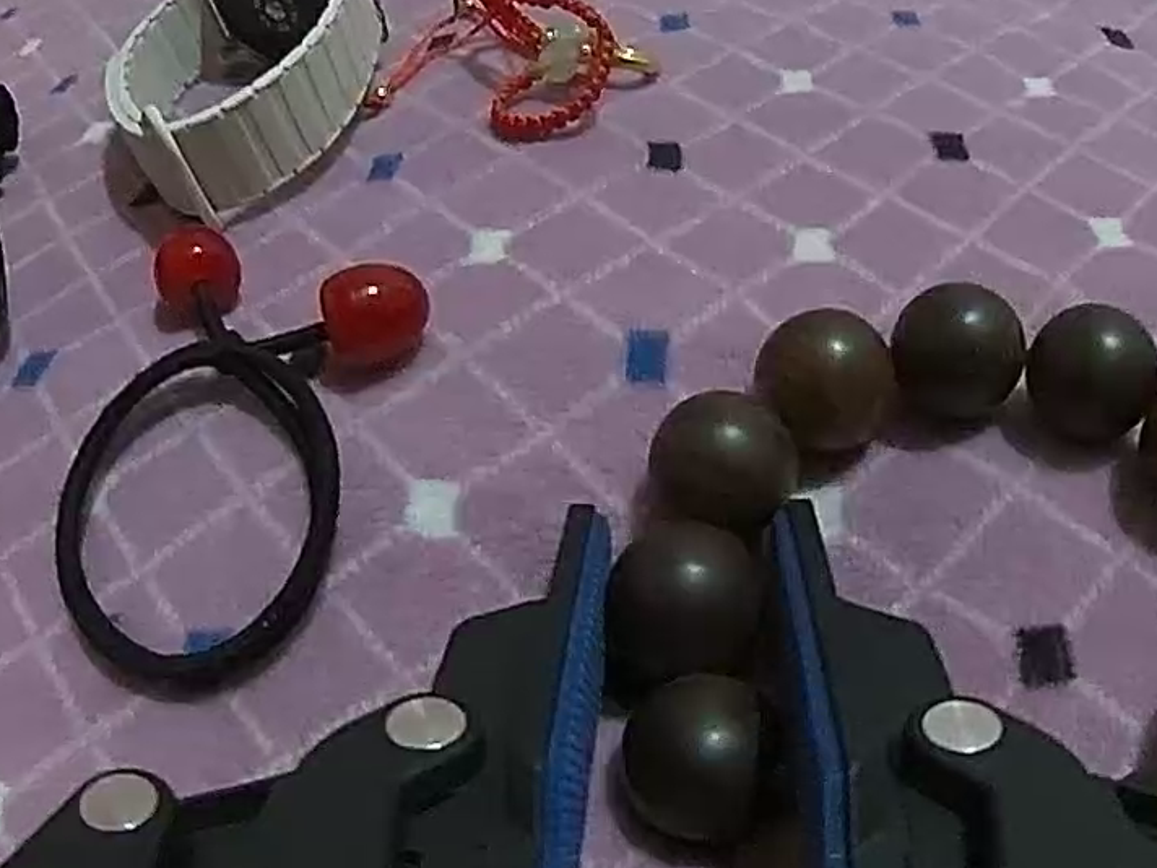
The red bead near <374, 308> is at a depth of fourteen centimetres.
